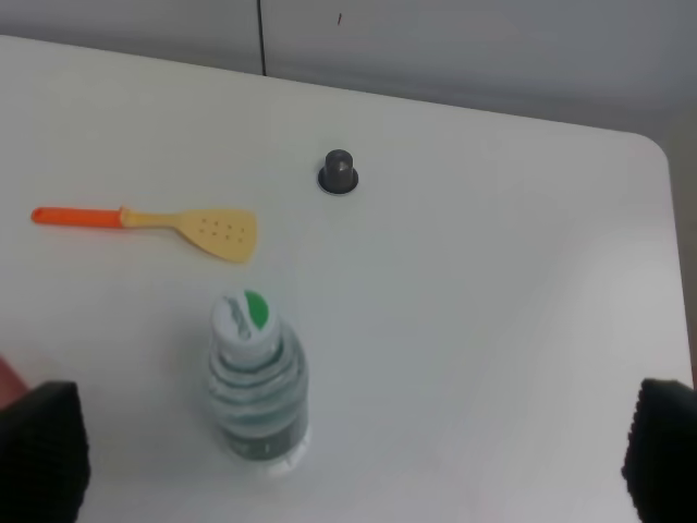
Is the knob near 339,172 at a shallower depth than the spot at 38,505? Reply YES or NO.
NO
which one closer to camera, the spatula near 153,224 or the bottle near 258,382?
bottle
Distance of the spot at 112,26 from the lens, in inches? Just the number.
25.7
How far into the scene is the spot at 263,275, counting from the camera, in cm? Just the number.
52.3
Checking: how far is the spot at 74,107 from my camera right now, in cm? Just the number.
59.9
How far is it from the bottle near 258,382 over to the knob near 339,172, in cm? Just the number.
25.7
